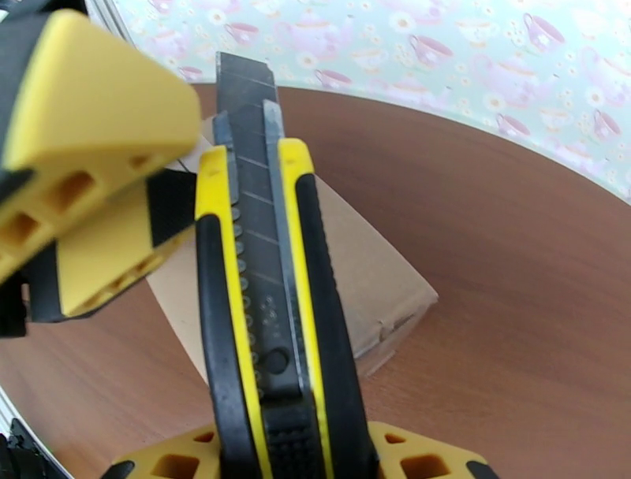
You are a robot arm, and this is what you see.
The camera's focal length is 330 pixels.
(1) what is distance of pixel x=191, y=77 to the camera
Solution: roughly 60.5 centimetres
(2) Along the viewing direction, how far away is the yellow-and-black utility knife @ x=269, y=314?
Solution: roughly 6.9 centimetres
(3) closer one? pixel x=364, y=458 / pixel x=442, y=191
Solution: pixel x=364, y=458
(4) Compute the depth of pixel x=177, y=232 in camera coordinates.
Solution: roughly 9.4 centimetres
